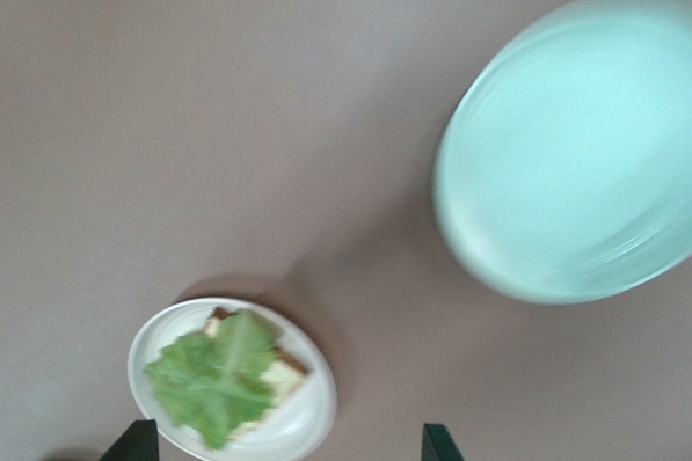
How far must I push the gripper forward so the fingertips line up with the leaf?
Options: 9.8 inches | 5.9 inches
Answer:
9.8 inches
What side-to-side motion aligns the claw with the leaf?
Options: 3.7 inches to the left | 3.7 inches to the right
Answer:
3.7 inches to the left
